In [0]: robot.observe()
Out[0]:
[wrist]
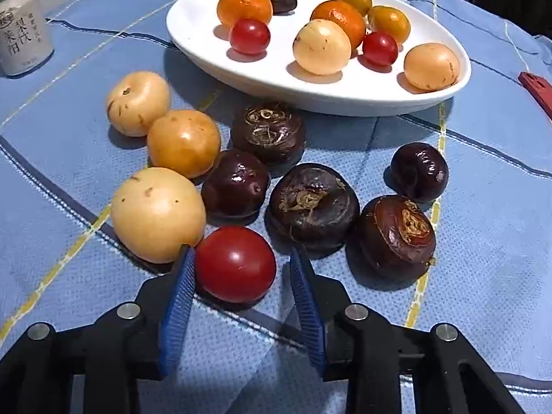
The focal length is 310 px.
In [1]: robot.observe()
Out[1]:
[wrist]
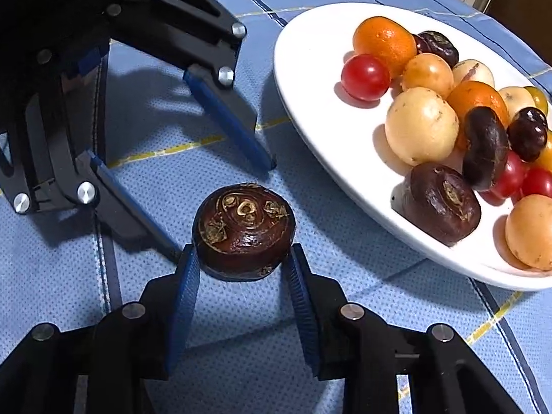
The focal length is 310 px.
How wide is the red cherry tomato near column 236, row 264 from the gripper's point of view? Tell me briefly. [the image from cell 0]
About 3.2 cm.
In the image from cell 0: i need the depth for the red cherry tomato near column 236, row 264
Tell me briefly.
Around 11.0 cm.
